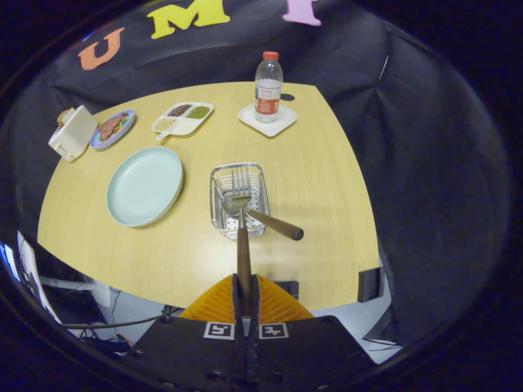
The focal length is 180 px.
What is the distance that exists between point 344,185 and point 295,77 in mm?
656

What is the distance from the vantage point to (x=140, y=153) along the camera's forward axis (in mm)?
345

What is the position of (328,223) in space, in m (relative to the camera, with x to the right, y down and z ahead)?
(0.126, 0.058, 0.314)

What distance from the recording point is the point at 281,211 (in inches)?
12.66

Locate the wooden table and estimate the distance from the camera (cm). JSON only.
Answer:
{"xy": [313, 180], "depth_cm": 35.6}

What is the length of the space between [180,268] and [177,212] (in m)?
0.122

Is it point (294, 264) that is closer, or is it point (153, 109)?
point (294, 264)

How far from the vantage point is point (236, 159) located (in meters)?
0.376

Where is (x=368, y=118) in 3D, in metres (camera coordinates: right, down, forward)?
(0.546, -0.448, 0.679)

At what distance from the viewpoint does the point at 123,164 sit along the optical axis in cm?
32.7

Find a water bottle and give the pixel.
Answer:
(268, 87)

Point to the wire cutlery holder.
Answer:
(222, 188)

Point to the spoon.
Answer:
(258, 216)

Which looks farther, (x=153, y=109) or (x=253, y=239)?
(x=153, y=109)

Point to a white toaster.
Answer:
(73, 133)

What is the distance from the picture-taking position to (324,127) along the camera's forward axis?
0.429 metres

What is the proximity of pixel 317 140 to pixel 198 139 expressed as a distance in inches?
11.66

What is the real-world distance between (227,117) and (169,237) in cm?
38.4

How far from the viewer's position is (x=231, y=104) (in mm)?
473

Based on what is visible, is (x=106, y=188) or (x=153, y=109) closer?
(x=106, y=188)

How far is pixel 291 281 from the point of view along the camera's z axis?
0.236 m

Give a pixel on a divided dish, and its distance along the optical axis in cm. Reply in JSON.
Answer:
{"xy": [182, 118], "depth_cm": 42.1}

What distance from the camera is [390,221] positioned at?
2.304ft
